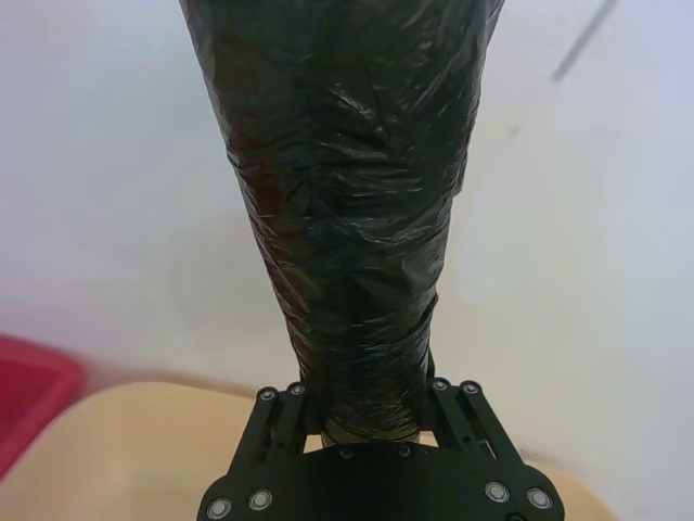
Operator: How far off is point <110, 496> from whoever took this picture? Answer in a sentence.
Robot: The distance between the lens and point <110, 496> is 0.269 m.
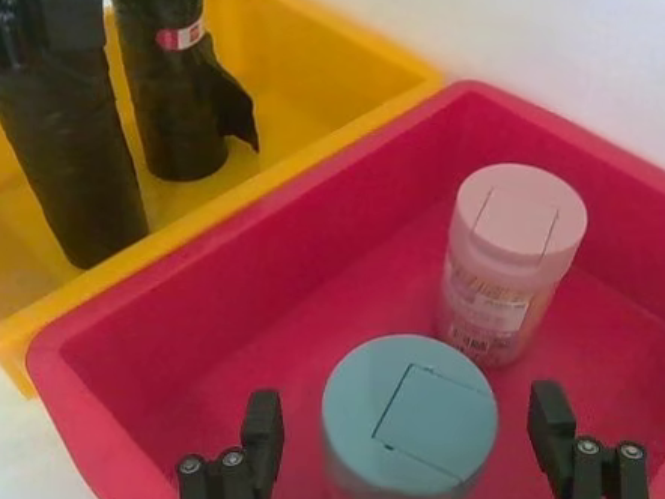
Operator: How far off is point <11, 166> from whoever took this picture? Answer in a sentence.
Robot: The distance between the lens and point <11, 166> is 0.337 m.
